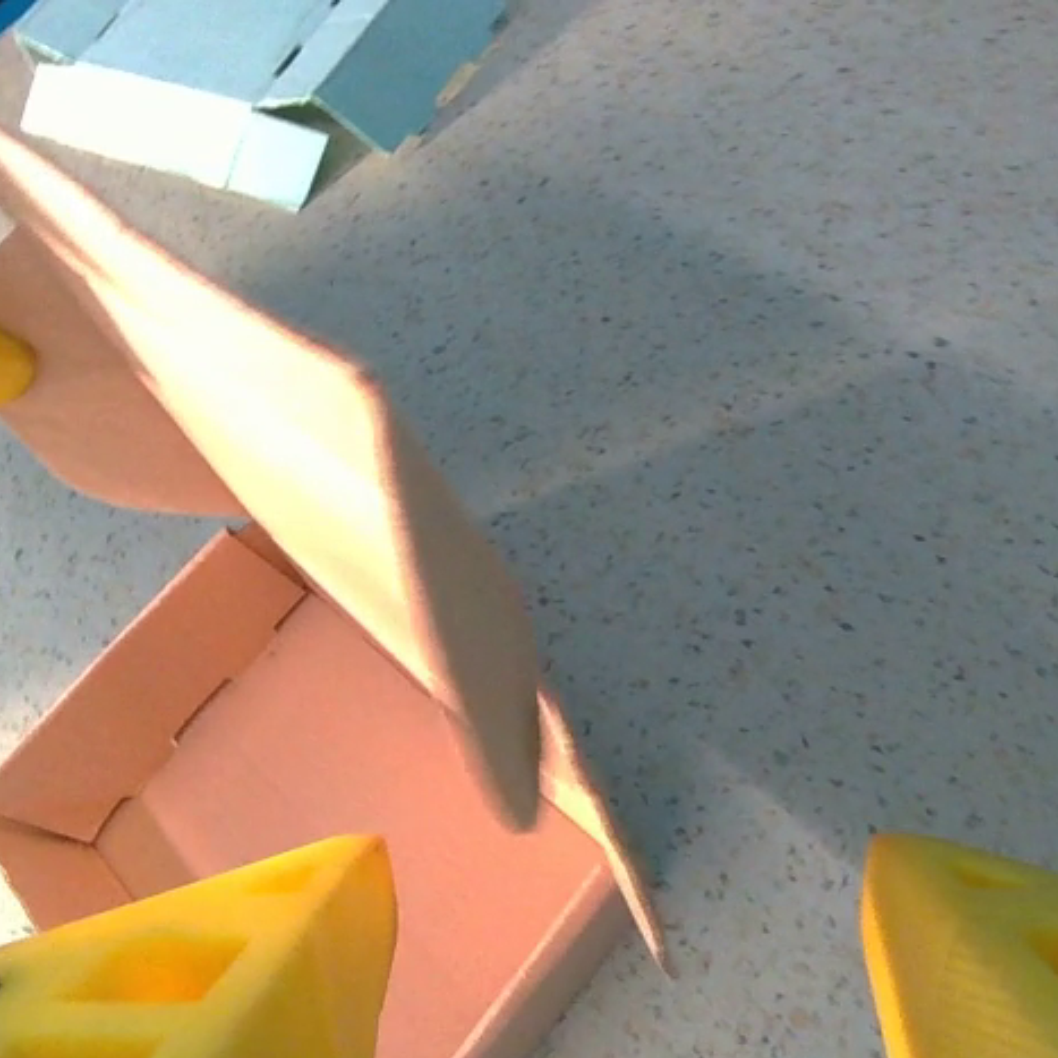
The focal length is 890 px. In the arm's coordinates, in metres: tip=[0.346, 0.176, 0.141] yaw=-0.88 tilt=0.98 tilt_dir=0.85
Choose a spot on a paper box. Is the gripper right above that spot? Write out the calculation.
Paper box: pixel (218, 91)
Going straight down, the gripper lands at: (757, 965)
Offset right in the picture ≈ -0.212 m
Offset up in the picture ≈ 0.365 m
Picture right, in the arm's axes = (cos(yaw), sin(yaw)) = (cos(-0.88), sin(-0.88)) = (0.637, -0.771)
Picture up, in the arm's axes = (-sin(yaw), cos(yaw)) = (0.771, 0.637)
Move = offset right · picture right + offset up · picture up = -0.212 · (0.637, -0.771) + 0.365 · (0.771, 0.637) = (0.146, 0.396) m
New position = tip + move = (0.346, 0.176) + (0.146, 0.396) = (0.492, 0.572) m
Length of the move = √(0.146² + 0.396²) = 0.422 m
Lined up (within 0.02 m)? 0.422 ≥ 0.02, so no
